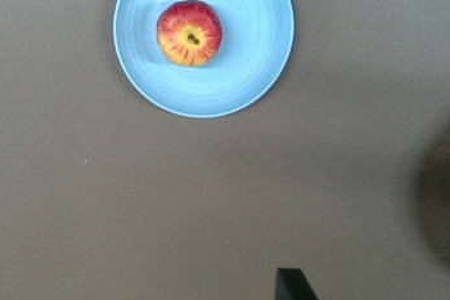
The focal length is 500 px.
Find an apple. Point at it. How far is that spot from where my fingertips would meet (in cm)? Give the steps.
Where the fingertips would meet: pixel (129, 297), depth: about 16.4 cm
Apple: pixel (189, 31), depth: about 51.4 cm
Ahead = object depth - fingertip depth = 51.4 - 16.4 = 35.0 cm
Right of the fingertips: about 4.0 cm
Down from the fingertips: about -14.1 cm
Total distance = sqrt(ahead^2 + right^2 + down^2) = sqrt(35.0^2 + 4.0^2 + (-14.1)^2) = 37.9 cm
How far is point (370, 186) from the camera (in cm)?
60.4
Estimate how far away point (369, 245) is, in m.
0.619
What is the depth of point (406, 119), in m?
0.586
